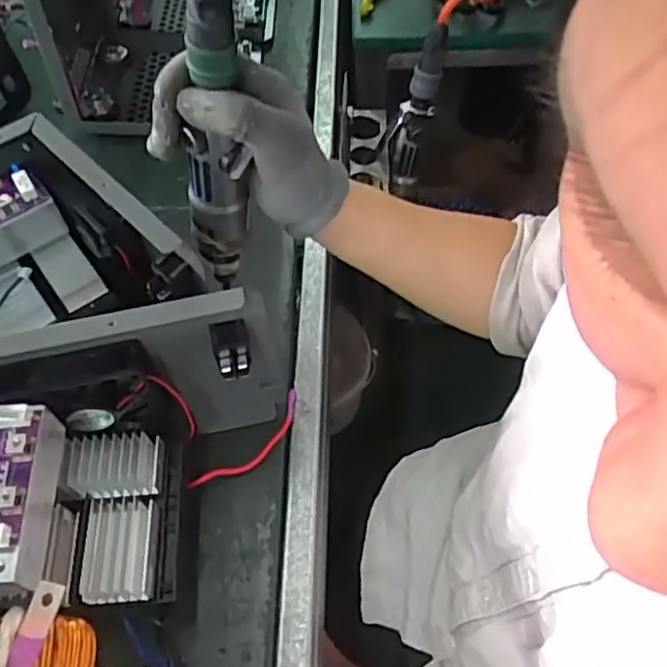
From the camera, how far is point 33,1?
526 millimetres

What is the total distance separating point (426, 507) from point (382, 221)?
28.9 cm

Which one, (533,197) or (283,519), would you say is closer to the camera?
(283,519)

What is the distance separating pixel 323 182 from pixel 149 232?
0.112m

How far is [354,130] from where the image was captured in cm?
75.1

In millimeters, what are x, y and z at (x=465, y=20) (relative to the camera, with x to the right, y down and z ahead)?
(154, -367, 781)

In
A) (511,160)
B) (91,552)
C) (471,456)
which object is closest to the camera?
(91,552)

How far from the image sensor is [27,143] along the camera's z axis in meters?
0.479

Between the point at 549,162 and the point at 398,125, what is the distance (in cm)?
56.8

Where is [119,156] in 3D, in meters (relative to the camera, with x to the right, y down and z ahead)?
(-0.215, -0.177, 0.667)

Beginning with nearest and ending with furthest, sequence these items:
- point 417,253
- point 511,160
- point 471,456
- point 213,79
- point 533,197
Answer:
1. point 213,79
2. point 417,253
3. point 471,456
4. point 533,197
5. point 511,160

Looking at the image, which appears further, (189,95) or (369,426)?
(369,426)

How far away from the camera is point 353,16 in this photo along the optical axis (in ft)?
2.789

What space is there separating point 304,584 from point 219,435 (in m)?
0.126

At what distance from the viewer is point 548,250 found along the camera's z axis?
0.433m

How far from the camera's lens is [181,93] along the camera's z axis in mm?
356

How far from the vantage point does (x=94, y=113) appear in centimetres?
66.1

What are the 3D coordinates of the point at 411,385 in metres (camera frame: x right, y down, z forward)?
(0.171, 0.114, 1.471)

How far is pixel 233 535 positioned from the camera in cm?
46.5

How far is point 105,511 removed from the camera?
0.424m

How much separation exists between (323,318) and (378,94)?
403mm

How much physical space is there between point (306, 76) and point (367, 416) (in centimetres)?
86.0

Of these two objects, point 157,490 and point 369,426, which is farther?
point 369,426
